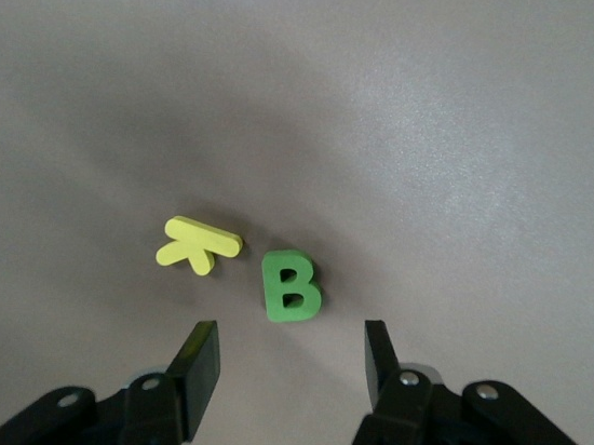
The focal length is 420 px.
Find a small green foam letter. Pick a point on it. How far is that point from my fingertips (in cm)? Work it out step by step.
Where the fingertips would meet: at (291, 339), depth ≈ 16.4 cm
Small green foam letter: at (291, 288), depth ≈ 18.4 cm
Forward = object depth - fingertip depth = 18.4 - 16.4 = 2.0 cm
Right of the fingertips ≈ -0.1 cm
Down from the fingertips ≈ -1.5 cm
Straight-line distance = √(forward² + right² + down²) = √(2.0² + (-0.1)² + (-1.5)²) = 2.5 cm
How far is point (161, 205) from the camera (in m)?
0.185
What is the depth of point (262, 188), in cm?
18.4
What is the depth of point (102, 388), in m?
0.199
